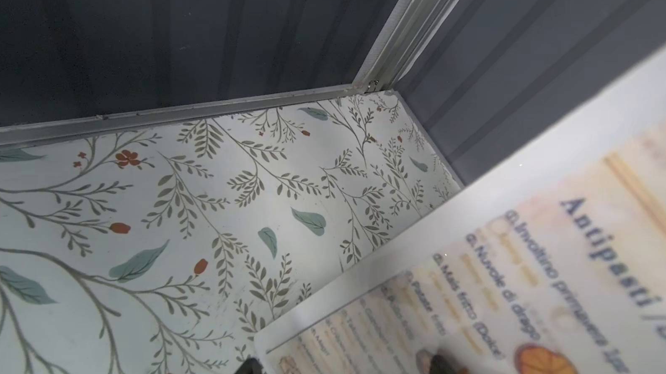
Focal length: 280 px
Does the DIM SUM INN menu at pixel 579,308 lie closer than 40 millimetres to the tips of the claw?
no
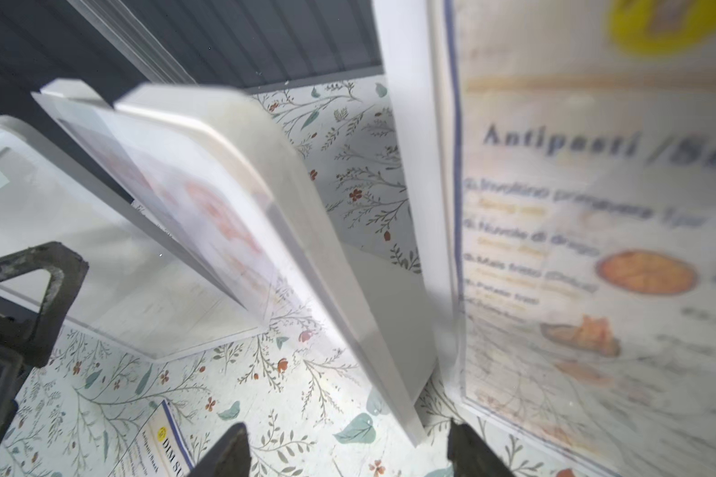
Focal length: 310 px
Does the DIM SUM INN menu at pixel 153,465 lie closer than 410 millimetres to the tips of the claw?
yes
